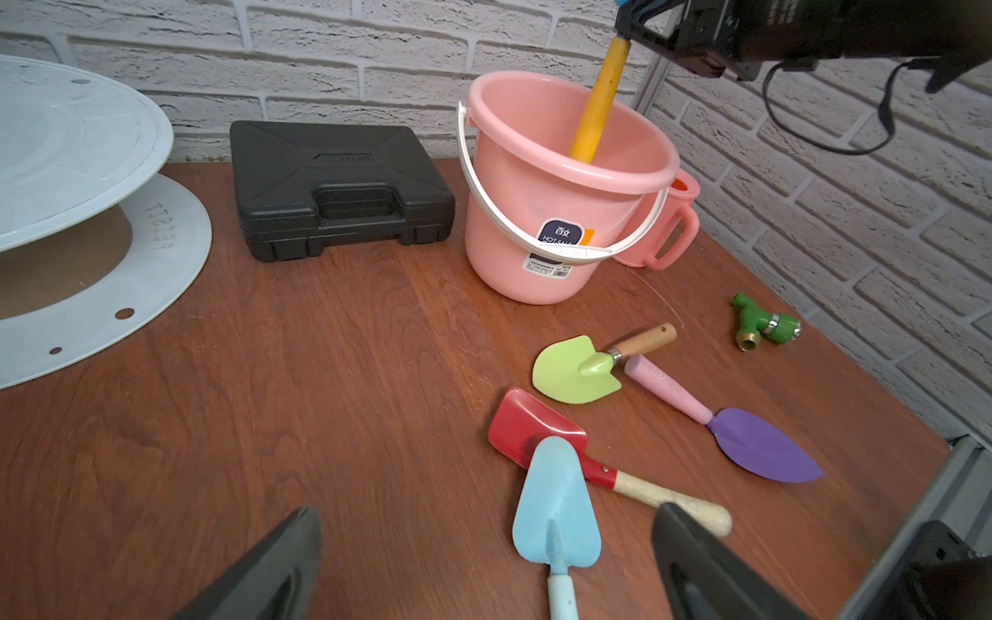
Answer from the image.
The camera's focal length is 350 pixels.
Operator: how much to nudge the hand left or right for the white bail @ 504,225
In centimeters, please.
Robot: 1.4 cm to the right.
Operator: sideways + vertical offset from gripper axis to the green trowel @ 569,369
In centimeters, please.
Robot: 8.7 cm to the right, 13.1 cm down.
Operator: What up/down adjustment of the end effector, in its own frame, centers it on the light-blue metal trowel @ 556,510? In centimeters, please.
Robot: 16.3 cm down.
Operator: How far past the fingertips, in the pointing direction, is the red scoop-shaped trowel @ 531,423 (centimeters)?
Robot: Approx. 17.9 cm.
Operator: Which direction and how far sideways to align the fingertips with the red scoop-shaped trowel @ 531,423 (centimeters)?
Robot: 3.9 cm to the right.
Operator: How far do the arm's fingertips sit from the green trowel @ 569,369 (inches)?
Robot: Approx. 11.7 in.
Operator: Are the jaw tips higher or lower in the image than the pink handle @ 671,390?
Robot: Lower.
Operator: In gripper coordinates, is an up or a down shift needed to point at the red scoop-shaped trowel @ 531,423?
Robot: Down.
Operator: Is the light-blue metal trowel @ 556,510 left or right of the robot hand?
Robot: Right.
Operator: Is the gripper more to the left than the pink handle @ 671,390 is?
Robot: Yep.
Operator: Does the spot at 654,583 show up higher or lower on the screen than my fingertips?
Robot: Lower.
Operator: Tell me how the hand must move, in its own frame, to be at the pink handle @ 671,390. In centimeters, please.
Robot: 19.2 cm to the right, 14.2 cm down, 23.2 cm forward.
